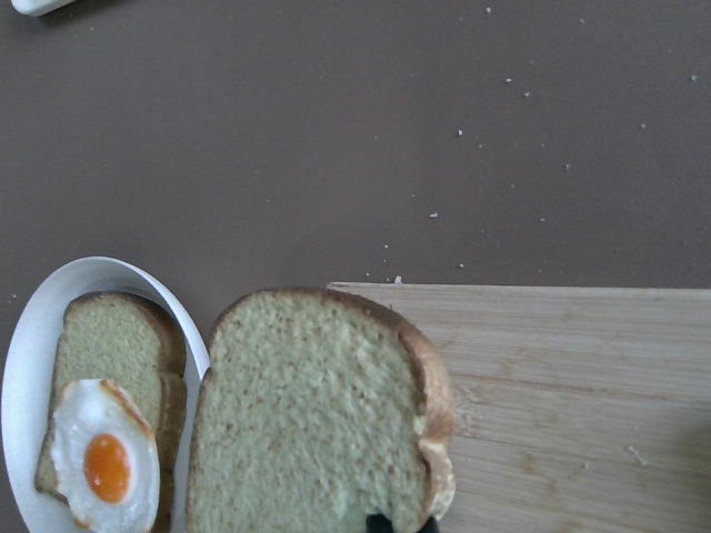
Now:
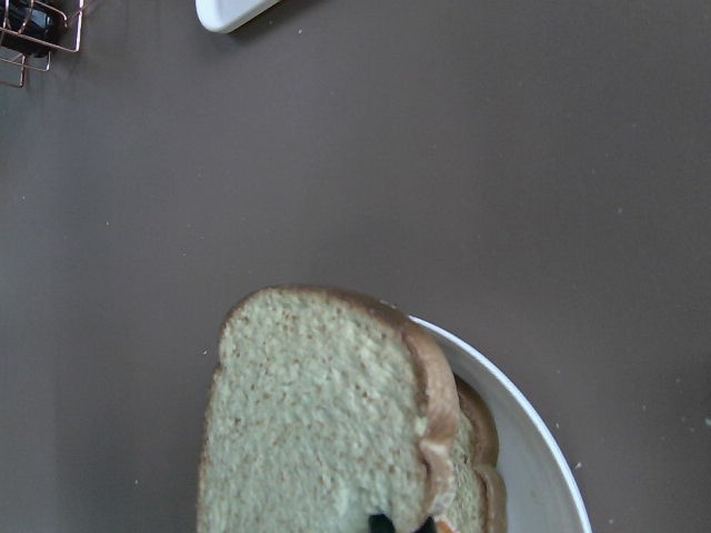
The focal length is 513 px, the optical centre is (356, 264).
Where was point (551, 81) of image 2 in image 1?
[243, 106]
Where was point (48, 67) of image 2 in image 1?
out of view
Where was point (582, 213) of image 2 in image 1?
[250, 201]
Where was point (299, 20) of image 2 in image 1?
[93, 21]
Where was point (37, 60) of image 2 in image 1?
out of view
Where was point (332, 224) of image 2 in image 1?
[100, 193]
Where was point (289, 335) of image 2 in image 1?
moved
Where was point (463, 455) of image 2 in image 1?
[154, 366]
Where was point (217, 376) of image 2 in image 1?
moved
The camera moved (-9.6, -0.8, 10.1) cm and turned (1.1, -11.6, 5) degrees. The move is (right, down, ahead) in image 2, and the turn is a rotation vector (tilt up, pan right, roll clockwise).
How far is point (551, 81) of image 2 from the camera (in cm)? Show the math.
Same point in image 1: (243, 106)
Lens distortion: small
Without the rotation = (243, 106) rotated by (-1.1, 11.6, -5) degrees = (336, 126)
Parallax in x = 336 − 551 = -215 px
Pixels from centre = 336 − 356 = -20 px
Depth = (focal length × move right − pixels from centre × move ahead) ÷ parallax = (513 × (-9.6) − (-20) × 10.1) ÷ (-215) = (-4924.8 − (-202)) ÷ (-215) = -4722.8 ÷ (-215) = 22.0 cm
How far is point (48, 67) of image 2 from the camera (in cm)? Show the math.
Same point in image 1: out of view, so can't triangulate
Depth ≈ 60.3 cm
